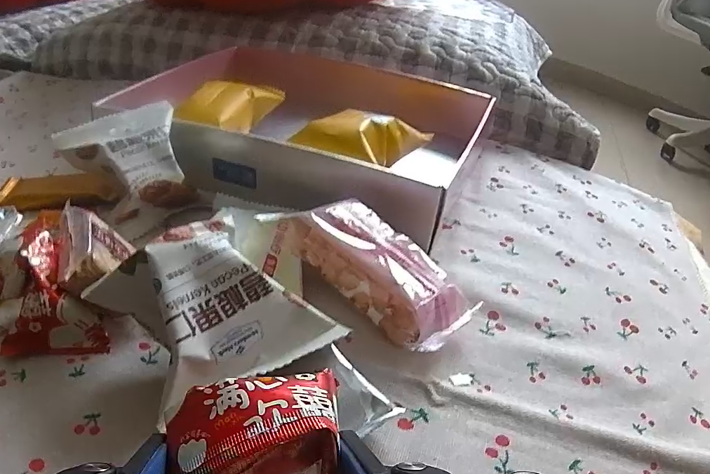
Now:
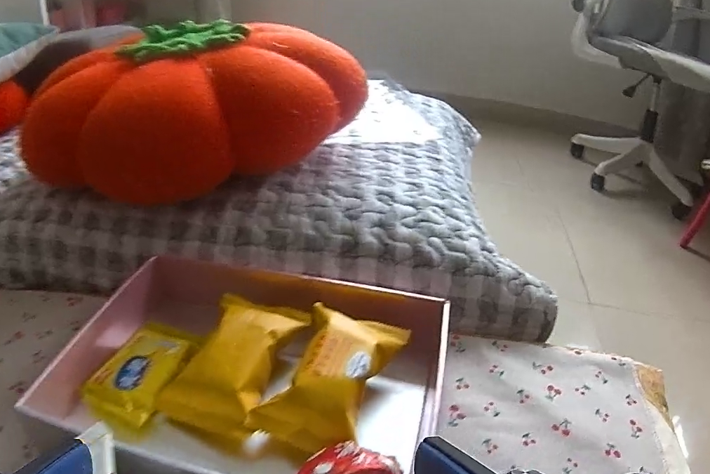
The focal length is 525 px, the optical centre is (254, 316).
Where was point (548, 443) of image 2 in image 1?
[583, 222]
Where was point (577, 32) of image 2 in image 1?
[662, 6]
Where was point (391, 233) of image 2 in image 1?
[449, 52]
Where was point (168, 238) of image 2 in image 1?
[250, 37]
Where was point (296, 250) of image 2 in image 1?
[363, 53]
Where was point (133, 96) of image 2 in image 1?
out of view
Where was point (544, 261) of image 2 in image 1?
hidden
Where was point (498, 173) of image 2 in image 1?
hidden
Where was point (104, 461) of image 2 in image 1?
[165, 119]
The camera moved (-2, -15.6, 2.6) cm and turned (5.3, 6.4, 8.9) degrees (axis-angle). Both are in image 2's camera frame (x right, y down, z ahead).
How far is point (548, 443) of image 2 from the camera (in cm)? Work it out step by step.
Match in image 1: (583, 222)
Lens distortion: too large to triangulate
Depth ≈ 31.7 cm
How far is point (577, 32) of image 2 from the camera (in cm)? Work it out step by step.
Match in image 1: (662, 6)
Lens distortion: too large to triangulate
Depth ≈ 127.5 cm
